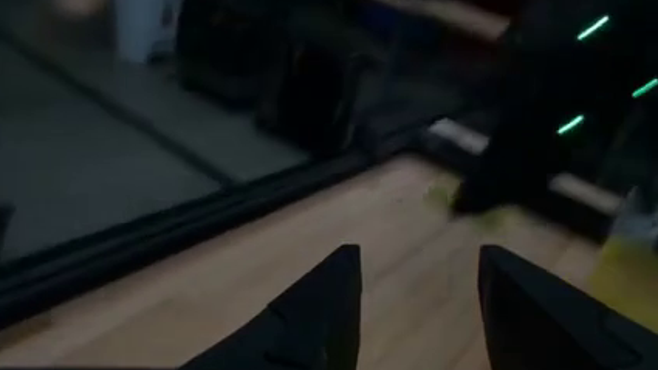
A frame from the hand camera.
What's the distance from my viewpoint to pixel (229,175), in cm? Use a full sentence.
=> Looking through the camera, pixel (229,175) is about 222.3 centimeters away.
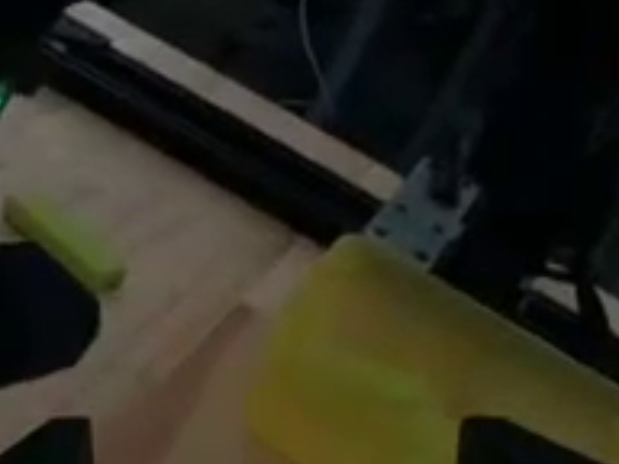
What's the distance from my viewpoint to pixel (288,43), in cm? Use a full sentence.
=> Looking through the camera, pixel (288,43) is about 348.6 centimeters away.
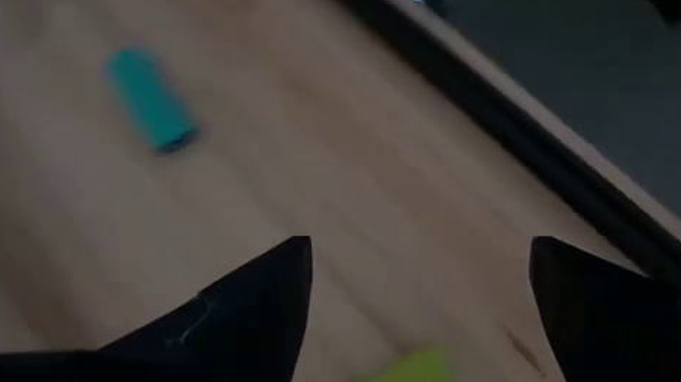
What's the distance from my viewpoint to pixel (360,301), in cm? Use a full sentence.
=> Looking through the camera, pixel (360,301) is about 27.1 centimeters away.
